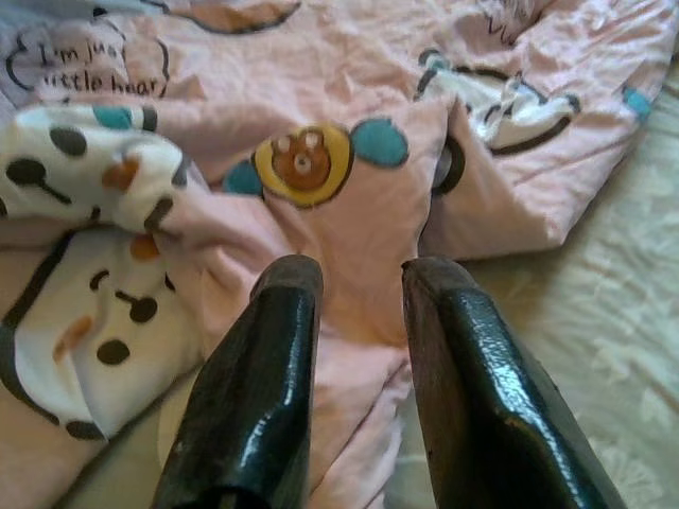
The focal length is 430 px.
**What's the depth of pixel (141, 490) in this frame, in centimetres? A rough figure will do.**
25 centimetres

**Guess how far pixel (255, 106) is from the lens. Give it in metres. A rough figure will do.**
0.33 metres

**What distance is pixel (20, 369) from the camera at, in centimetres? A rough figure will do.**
24 centimetres

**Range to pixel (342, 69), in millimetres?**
443 millimetres

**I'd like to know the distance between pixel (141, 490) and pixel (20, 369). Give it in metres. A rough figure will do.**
0.10 metres

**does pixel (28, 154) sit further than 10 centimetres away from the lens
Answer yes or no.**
yes

